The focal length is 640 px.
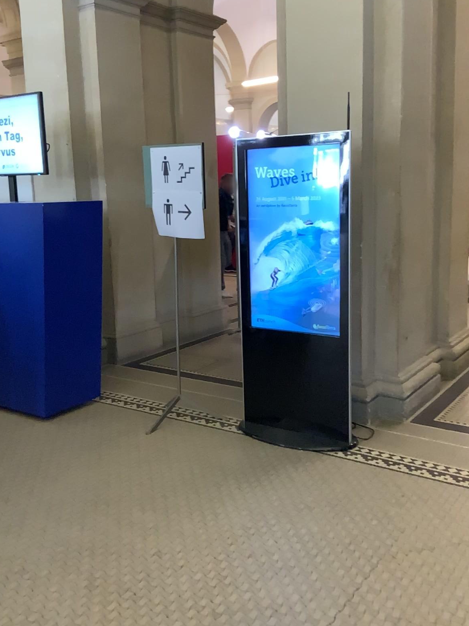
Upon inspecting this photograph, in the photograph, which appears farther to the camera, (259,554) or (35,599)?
(259,554)

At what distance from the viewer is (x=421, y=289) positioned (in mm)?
4660

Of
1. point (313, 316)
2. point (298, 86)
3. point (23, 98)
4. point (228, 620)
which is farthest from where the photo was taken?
point (23, 98)

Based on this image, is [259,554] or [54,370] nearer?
[259,554]

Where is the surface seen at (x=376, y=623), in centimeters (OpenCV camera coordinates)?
(50, 109, 228)

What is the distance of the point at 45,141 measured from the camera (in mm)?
4486

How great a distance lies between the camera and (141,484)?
340 cm

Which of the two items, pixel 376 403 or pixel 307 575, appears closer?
pixel 307 575

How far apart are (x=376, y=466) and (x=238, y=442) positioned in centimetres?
86

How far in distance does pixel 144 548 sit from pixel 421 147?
313cm

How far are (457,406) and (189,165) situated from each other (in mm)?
2413

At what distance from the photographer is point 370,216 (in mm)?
3999

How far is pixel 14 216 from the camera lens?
418 centimetres

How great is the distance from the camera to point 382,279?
410 cm

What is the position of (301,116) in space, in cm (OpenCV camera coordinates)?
(43, -127, 414)

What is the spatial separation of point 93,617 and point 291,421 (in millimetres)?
1913

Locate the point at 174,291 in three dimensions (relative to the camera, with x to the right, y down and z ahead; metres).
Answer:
(-0.39, -0.14, 4.24)

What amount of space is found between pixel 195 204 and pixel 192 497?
1.83 m

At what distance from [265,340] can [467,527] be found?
166cm

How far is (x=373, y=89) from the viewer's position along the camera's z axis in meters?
3.88

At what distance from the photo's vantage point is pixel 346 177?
3558 mm

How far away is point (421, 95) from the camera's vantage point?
4207 mm

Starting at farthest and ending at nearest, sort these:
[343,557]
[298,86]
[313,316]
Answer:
[298,86] > [313,316] > [343,557]
